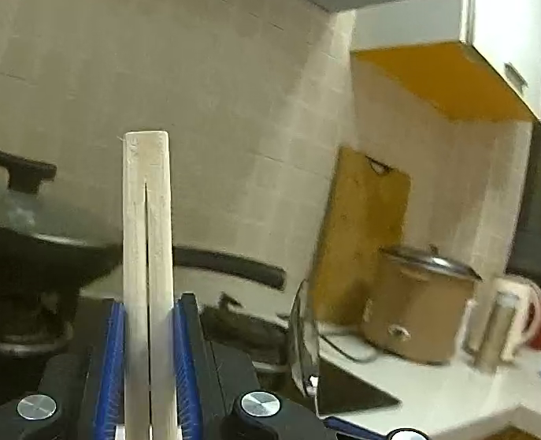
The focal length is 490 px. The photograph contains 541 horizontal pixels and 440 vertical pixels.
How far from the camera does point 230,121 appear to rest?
40.82 inches

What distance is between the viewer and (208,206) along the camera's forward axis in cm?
104.2

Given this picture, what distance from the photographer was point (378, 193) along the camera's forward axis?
4.370 feet

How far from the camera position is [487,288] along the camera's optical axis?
120.1 cm

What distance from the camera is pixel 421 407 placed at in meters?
0.75

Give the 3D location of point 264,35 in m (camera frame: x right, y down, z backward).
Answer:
(0.000, -0.416, -1.054)

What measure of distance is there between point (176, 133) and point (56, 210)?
0.47 metres

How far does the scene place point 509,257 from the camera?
1.62 meters

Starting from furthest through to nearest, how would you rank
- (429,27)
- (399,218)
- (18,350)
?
(399,218)
(429,27)
(18,350)

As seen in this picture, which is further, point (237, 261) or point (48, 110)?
point (48, 110)

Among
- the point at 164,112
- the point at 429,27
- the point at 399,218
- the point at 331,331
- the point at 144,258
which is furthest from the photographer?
the point at 399,218

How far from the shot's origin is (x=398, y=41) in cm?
109.6

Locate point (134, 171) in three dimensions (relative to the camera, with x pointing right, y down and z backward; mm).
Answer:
(-40, -14, -139)

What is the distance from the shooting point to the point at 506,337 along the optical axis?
1.11 metres

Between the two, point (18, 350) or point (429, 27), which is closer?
point (18, 350)

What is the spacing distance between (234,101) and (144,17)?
26.8 centimetres

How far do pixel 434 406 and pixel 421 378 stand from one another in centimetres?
17.4

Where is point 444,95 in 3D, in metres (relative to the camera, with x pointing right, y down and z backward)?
(0.531, -0.351, -1.344)

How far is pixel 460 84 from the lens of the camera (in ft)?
3.97

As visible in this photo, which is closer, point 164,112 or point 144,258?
point 144,258

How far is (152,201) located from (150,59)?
0.85 meters

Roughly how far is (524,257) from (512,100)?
25.59 inches

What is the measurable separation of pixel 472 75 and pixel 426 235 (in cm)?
59.5
